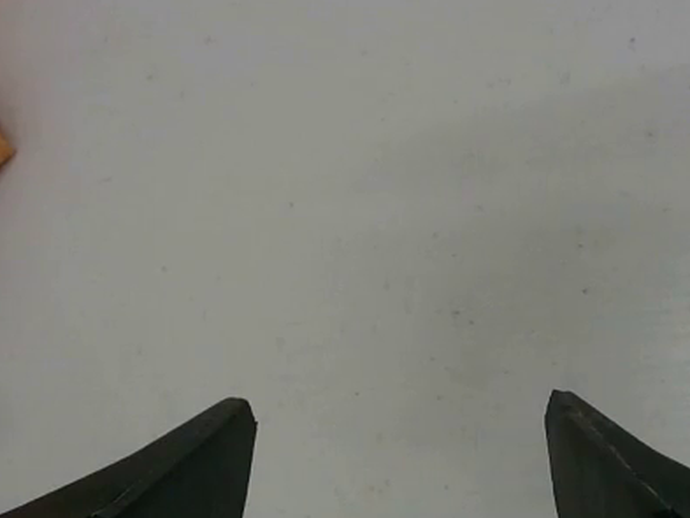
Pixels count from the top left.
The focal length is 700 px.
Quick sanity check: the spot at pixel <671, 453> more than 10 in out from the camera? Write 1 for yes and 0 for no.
0
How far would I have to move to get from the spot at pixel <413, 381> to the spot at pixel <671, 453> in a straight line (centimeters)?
9.6 cm
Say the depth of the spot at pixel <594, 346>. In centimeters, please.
22.6 cm
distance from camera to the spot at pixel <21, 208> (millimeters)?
444 mm
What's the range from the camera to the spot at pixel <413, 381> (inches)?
10.3 in
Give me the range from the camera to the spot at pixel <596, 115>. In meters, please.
0.252 m
